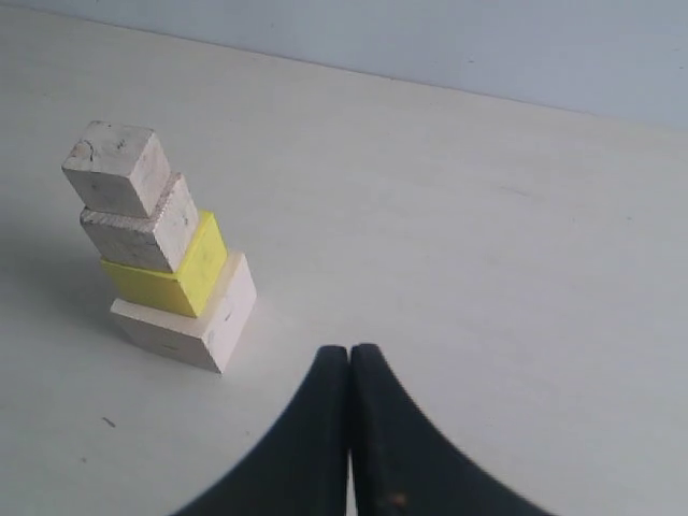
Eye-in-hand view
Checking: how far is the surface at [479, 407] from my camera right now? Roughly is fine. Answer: 18 inches
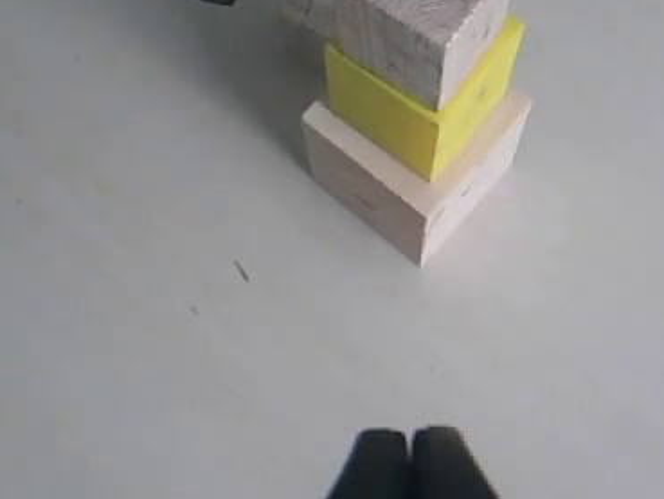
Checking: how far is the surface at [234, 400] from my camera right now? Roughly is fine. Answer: 18 inches
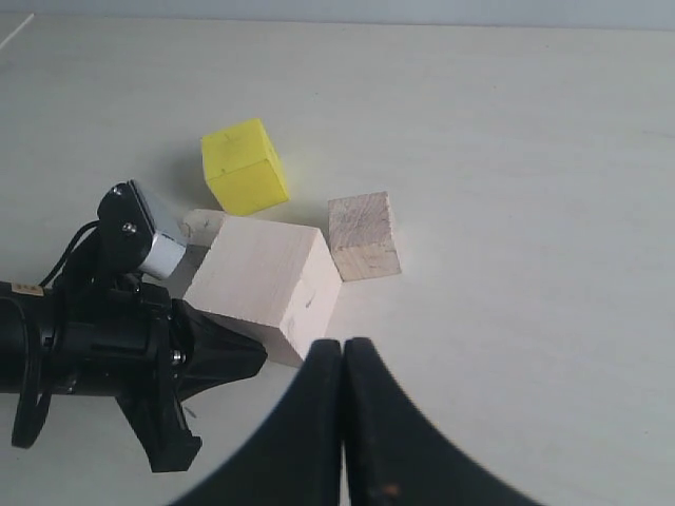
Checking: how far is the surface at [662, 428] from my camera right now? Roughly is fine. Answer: 13 inches
